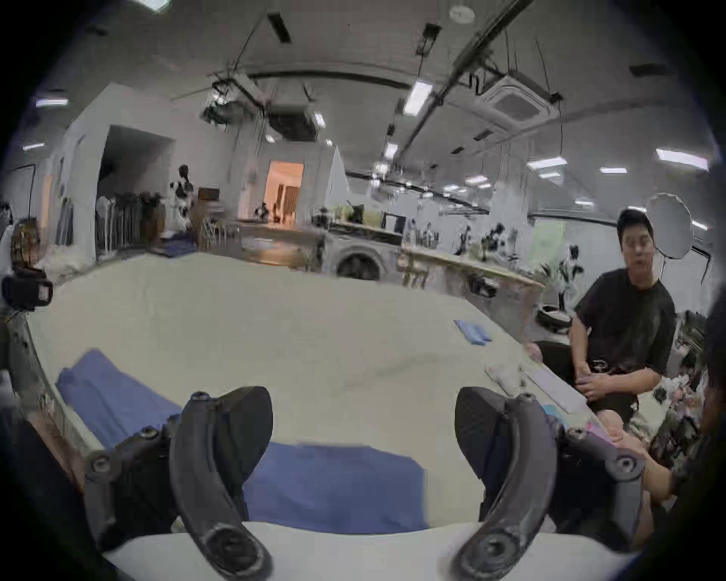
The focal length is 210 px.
The camera's distance to pixel <208, 203> comes out to 4.3 m.
In the real scene, pixel <335, 284> and pixel <291, 118> are separated by 5.4 m, point to point.
The camera sees pixel <453, 114> at a depth of 5.0 m.
The real-world distance between pixel <453, 125> and pixel <453, 114> is approximately 0.8 m.
